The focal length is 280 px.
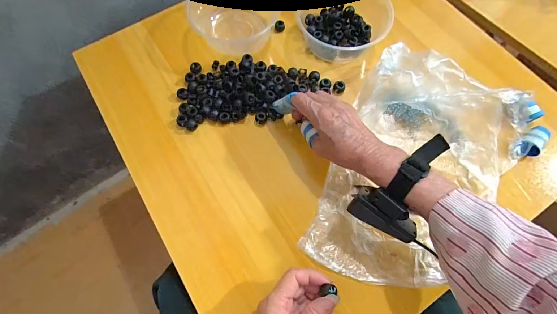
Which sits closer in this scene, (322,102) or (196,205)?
(322,102)

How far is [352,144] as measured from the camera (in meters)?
0.316

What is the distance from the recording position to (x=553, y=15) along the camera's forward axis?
0.483 m

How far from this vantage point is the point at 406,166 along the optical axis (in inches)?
11.42

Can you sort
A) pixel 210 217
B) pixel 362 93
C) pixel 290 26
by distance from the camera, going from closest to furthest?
pixel 210 217
pixel 362 93
pixel 290 26

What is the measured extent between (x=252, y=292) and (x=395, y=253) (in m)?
0.181

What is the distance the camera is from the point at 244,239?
1.182 feet

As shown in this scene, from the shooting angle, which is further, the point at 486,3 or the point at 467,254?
the point at 486,3

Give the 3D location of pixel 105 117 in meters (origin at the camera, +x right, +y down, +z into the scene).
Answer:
(-0.260, -0.059, 0.423)

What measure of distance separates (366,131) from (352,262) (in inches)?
6.28

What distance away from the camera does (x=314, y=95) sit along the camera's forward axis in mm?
355

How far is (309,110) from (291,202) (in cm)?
12.4

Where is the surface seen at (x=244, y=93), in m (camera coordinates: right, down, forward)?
(-0.050, -0.094, 0.416)

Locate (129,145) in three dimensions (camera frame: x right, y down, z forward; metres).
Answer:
(-0.214, -0.017, 0.404)

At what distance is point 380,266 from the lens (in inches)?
13.38

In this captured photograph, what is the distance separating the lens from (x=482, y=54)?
0.459 metres

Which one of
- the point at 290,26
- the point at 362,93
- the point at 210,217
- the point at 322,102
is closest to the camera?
the point at 322,102

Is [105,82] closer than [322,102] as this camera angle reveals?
No

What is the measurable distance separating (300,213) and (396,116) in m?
0.201

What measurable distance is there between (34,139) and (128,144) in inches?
17.62

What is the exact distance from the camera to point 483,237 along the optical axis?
235mm

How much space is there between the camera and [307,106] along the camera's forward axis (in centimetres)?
33.7

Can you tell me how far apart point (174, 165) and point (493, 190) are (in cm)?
42.3
